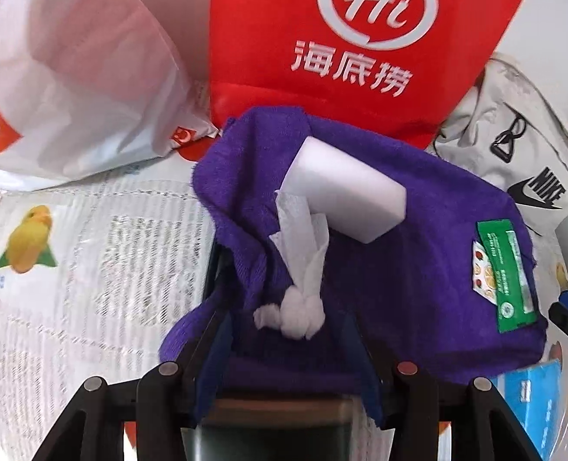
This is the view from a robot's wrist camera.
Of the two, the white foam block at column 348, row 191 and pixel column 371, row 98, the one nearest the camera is the white foam block at column 348, row 191.
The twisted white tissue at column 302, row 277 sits 159 millimetres from the camera.
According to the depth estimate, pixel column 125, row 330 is 147 millimetres from the camera.
